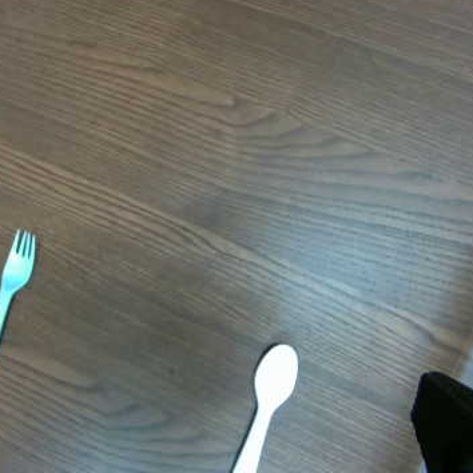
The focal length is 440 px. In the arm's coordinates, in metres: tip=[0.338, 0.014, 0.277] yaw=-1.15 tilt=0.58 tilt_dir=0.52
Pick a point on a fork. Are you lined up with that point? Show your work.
Fork: at (22, 257)
Spot straight below the gripper: (225, 311)
Gap right in the picture: about -0.182 m
Gap up in the picture: about 0.045 m
Picture right, in the arm's axes = (cos(yaw), sin(yaw)) = (cos(-1.15), sin(-1.15)) = (0.408, -0.913)
Picture up, in the arm's axes = (-sin(yaw), cos(yaw)) = (0.913, 0.408)
Move = gap right * picture right + gap up * picture up = -0.182 * (0.408, -0.913) + 0.045 * (0.913, 0.408) = (-0.033, 0.185) m
New position = tip + move = (0.338, 0.014) + (-0.033, 0.185) = (0.305, 0.199) m
Distance to move = sqrt((-0.033)^2 + 0.185^2) = 0.188 m
Lined up (within 0.02 m)? 0.188 >= 0.02, so no
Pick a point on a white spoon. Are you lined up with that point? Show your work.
White spoon: at (277, 370)
Spot straight below the gripper: (225, 311)
Gap right in the picture: about 0.045 m
Gap up in the picture: about -0.047 m
Picture right, in the arm's axes = (cos(yaw), sin(yaw)) = (cos(-1.15), sin(-1.15)) = (0.408, -0.913)
Picture up, in the arm's axes = (-sin(yaw), cos(yaw)) = (0.913, 0.408)
Move = gap right * picture right + gap up * picture up = 0.045 * (0.408, -0.913) + (-0.047) * (0.913, 0.408) = (-0.025, -0.060) m
New position = tip + move = (0.338, 0.014) + (-0.025, -0.060) = (0.313, -0.046) m
Distance to move = sqrt((-0.025)^2 + (-0.060)^2) = 0.065 m
Lined up (within 0.02 m)? 0.065 >= 0.02, so no
